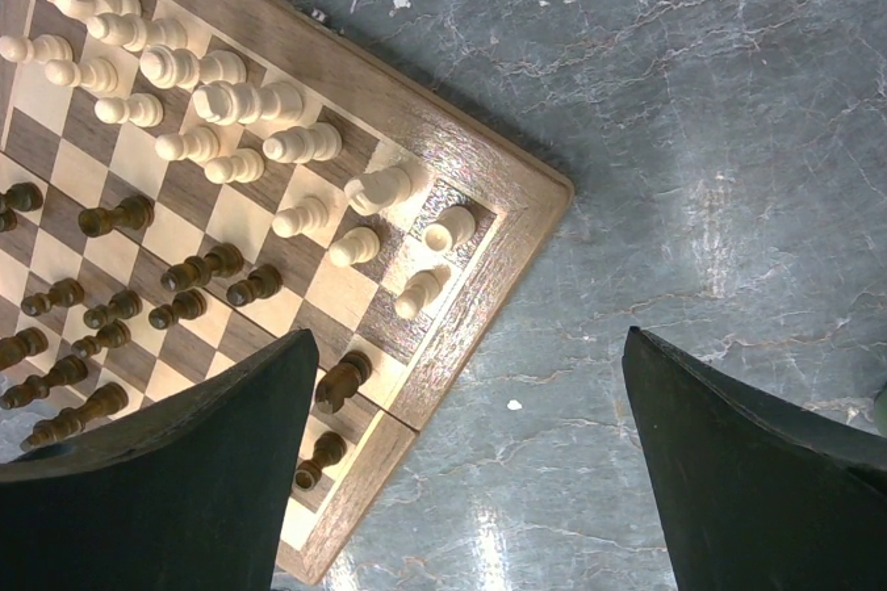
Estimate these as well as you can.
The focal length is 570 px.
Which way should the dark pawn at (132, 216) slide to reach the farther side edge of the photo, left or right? Right.
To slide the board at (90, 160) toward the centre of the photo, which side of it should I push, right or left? Left.
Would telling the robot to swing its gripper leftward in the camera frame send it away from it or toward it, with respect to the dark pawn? Toward it.
